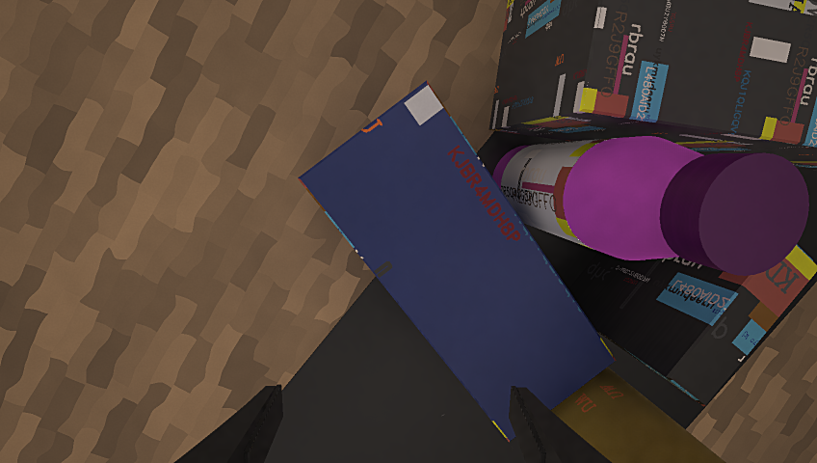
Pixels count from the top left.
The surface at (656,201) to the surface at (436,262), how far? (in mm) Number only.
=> 84
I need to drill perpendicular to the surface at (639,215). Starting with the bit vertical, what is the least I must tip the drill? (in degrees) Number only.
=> 73
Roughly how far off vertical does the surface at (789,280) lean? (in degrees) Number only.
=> 90
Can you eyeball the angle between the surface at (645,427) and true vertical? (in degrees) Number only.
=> 0
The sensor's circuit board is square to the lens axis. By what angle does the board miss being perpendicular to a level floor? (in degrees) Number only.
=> 78
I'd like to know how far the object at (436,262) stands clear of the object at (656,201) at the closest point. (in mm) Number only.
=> 7
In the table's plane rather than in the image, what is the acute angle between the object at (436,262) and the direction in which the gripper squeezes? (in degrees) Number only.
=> 52
